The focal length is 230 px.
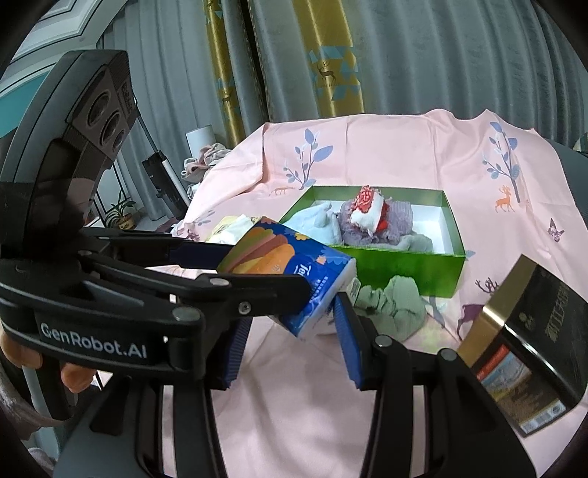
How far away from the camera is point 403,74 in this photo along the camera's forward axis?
2.256ft

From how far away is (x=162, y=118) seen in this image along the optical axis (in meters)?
1.288

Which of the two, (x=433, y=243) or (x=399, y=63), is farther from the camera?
(x=399, y=63)

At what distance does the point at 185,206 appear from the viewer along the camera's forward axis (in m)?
1.365

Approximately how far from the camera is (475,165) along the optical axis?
406 millimetres

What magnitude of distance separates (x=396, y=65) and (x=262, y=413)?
1143mm

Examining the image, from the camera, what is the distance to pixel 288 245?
0.128 metres

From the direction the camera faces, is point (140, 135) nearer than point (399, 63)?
No

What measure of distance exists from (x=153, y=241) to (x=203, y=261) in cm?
3.8

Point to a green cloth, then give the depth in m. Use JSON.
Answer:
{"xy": [393, 307], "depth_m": 0.230}

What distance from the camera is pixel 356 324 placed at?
0.281 feet

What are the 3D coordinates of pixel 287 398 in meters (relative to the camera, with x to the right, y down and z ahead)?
(-0.008, 0.155, 0.183)

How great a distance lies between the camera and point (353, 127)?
0.564 m

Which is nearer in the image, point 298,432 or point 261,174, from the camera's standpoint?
point 298,432

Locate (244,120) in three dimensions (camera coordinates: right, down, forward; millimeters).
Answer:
(-264, -623, 1032)

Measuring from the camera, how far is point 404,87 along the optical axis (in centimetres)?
72.3

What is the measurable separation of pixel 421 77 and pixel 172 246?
1068 mm

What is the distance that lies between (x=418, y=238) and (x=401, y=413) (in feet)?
1.015
